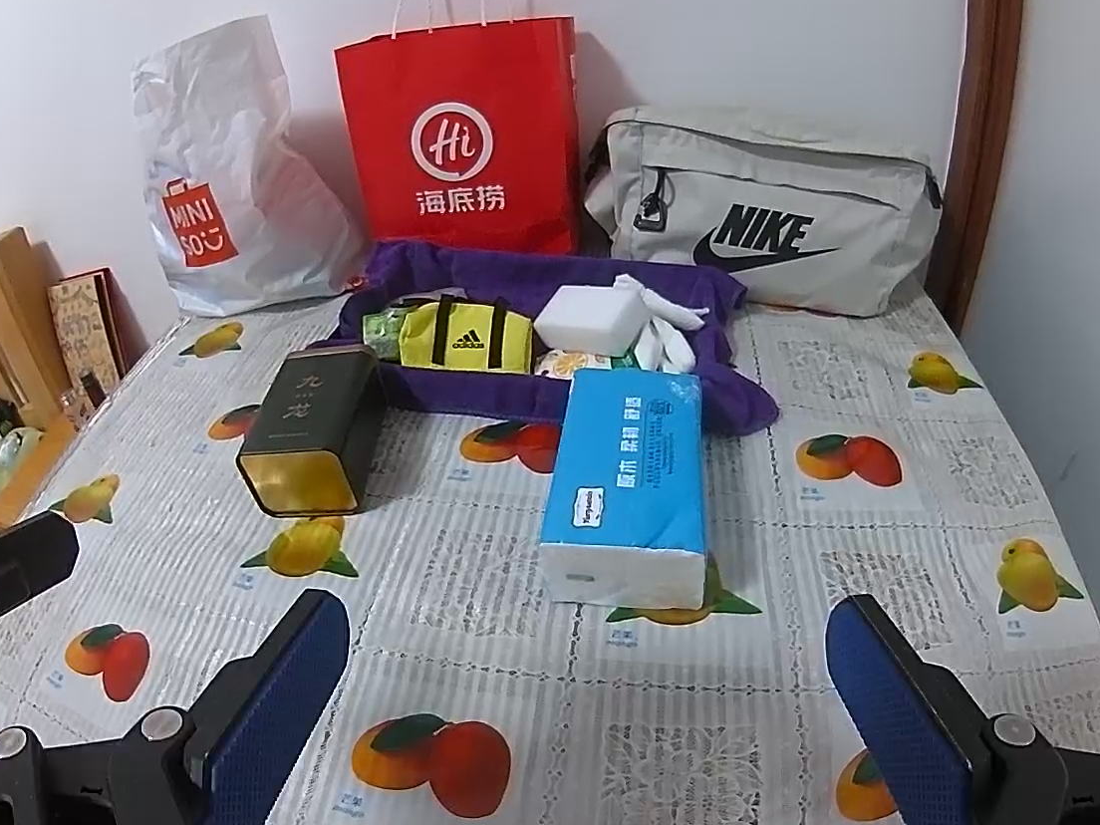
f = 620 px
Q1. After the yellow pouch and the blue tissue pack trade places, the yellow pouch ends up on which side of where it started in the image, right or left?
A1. Right.

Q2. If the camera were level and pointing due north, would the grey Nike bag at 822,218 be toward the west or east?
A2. East.

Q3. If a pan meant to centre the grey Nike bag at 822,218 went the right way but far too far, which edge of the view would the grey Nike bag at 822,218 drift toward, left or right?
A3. Left.

